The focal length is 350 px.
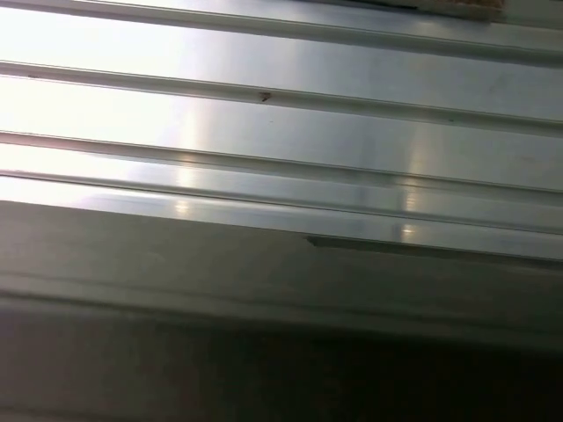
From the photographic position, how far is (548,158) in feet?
0.674

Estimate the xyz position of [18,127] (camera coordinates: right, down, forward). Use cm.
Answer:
(-15.0, -5.1, 19.7)

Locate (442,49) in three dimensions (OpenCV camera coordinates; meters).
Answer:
(0.096, -0.098, 0.203)

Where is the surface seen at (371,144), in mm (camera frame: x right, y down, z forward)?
(54, -42, 205)

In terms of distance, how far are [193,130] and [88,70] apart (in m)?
0.066

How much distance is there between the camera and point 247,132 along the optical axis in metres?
0.205

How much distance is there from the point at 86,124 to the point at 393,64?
0.181 meters

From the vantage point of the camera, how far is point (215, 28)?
0.201m

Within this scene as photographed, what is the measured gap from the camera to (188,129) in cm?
20.4

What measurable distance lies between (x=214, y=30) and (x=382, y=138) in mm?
117

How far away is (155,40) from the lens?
0.198 meters

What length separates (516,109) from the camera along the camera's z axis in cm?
20.3

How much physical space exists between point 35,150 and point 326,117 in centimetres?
17.2

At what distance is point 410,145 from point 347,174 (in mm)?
40

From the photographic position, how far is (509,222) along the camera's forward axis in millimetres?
208

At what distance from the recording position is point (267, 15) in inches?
7.92

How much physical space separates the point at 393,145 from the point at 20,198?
226 millimetres

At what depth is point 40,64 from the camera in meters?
0.192
